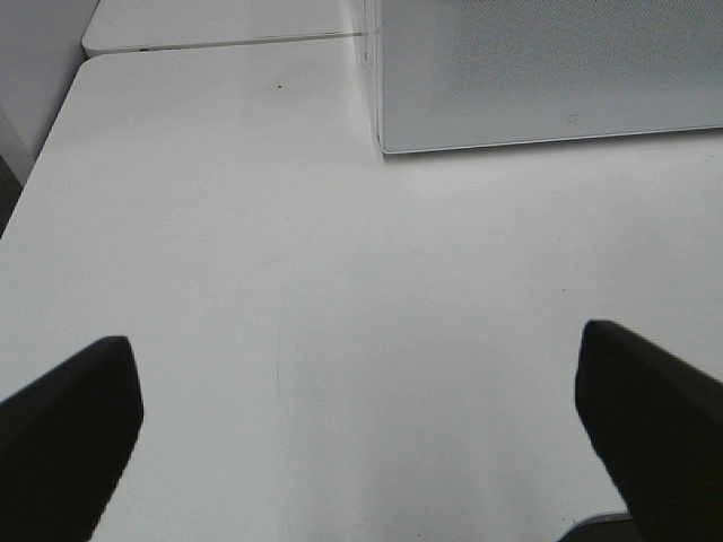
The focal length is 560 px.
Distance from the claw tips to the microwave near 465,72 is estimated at 0.393 m.
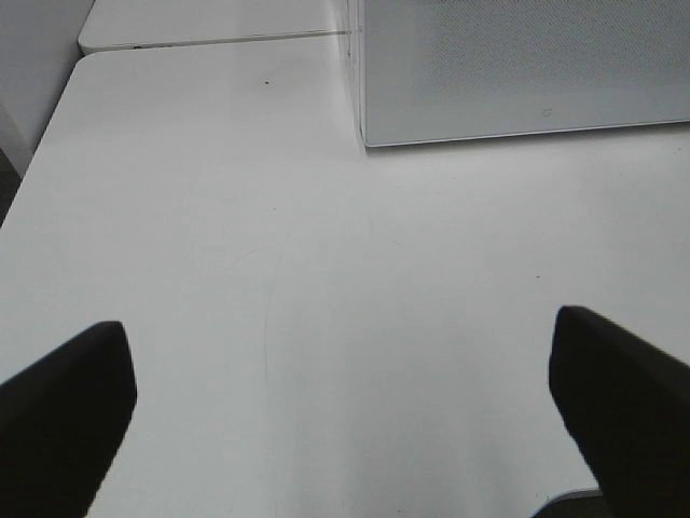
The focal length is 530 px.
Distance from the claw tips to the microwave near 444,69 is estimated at 0.394 m.
